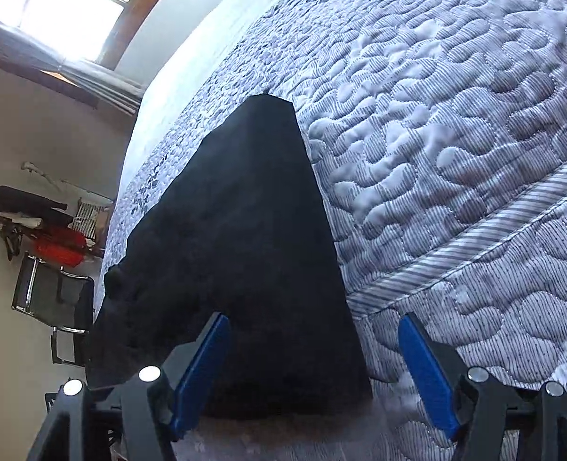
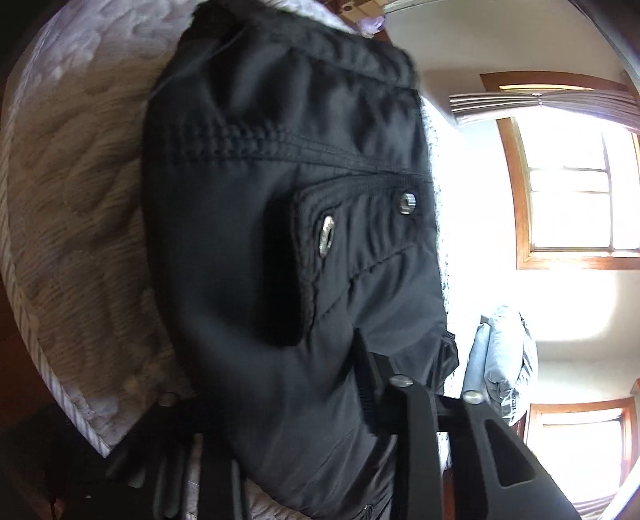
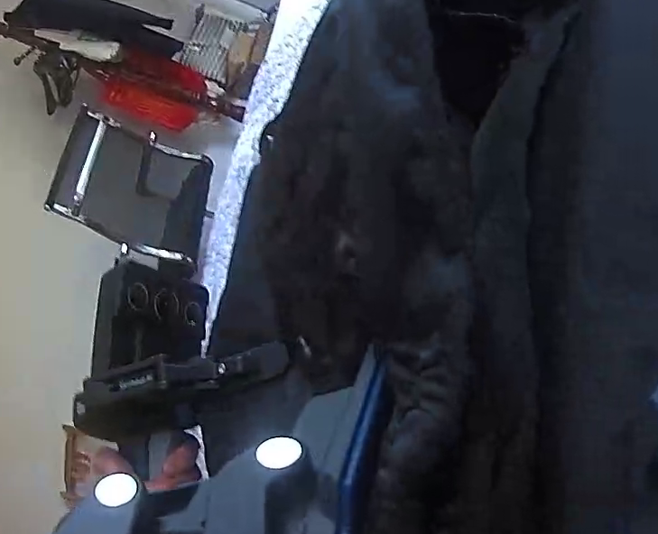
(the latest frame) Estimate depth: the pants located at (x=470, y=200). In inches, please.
3.8in.
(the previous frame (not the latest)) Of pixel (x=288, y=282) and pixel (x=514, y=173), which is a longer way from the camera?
Pixel (x=514, y=173).
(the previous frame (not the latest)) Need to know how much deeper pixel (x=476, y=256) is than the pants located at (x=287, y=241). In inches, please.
45.7in.
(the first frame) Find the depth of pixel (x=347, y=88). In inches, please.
8.0in.
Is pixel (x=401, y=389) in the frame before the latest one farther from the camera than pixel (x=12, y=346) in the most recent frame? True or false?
False.
